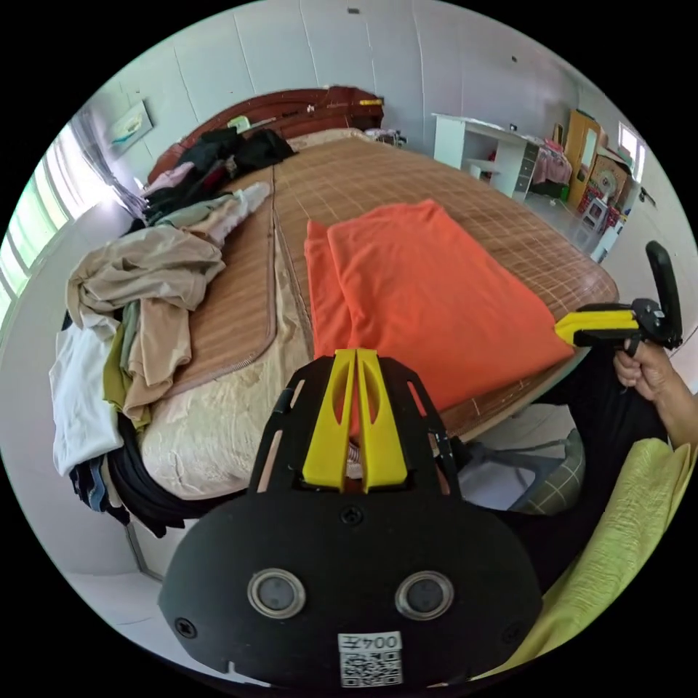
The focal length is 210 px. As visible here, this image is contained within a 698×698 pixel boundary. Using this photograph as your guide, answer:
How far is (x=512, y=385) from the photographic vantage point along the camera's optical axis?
0.740ft

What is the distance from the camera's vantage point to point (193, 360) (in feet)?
1.140

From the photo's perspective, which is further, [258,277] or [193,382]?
[258,277]

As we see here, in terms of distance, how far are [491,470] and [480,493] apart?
0.116 metres

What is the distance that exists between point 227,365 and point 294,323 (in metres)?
0.140

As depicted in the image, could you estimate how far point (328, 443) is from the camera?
0.233 feet

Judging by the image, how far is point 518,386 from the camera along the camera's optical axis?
22.4cm

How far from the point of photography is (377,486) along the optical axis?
0.195ft

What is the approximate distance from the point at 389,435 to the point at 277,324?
1.060 feet

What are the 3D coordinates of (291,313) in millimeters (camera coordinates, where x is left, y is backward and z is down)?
(105, -358, -76)

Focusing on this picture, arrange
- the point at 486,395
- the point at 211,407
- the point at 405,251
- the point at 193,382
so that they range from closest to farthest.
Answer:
the point at 486,395 < the point at 211,407 < the point at 193,382 < the point at 405,251

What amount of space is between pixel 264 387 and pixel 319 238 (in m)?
0.342

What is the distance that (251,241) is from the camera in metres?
0.522

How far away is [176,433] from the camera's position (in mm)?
243

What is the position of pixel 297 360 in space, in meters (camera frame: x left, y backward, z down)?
(0.078, -0.295, 0.008)

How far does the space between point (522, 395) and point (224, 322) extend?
54.3 cm

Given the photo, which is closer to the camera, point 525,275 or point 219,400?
point 219,400

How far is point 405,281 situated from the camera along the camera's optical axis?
1.095 feet

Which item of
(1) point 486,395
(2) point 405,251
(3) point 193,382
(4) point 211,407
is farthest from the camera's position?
(2) point 405,251

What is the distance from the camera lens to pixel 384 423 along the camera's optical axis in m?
0.079

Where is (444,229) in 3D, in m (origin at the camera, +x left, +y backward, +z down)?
(-0.223, -0.403, -0.298)

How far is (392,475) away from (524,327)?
0.322 metres

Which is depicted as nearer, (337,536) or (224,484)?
(337,536)
